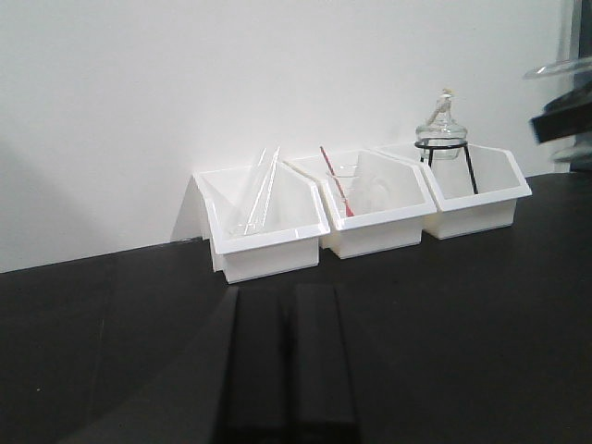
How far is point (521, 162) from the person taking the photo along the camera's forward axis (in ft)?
3.100

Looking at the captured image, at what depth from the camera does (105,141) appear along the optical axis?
0.707 m

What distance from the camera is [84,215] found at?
2.375ft

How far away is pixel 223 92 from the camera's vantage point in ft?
2.428

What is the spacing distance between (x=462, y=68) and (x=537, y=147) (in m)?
0.251

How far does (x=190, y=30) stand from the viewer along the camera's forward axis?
0.704m

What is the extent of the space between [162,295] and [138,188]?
0.727 feet

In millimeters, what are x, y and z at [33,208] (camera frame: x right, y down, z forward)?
(-386, 11, 700)

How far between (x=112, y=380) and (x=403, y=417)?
42.8cm

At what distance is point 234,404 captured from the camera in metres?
0.077

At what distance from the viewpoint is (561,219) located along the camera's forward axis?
715 mm

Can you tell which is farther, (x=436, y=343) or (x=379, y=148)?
(x=379, y=148)

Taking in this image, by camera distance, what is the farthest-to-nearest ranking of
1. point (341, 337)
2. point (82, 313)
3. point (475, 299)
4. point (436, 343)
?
point (82, 313), point (475, 299), point (436, 343), point (341, 337)

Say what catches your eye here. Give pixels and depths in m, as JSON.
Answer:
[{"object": "wall", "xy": [185, 83], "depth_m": 0.720}]

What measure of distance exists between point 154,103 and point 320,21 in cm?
30.3

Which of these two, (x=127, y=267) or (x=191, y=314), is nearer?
(x=191, y=314)

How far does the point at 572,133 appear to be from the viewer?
15.19 inches

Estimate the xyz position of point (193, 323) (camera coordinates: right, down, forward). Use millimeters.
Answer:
(-105, 138, 517)
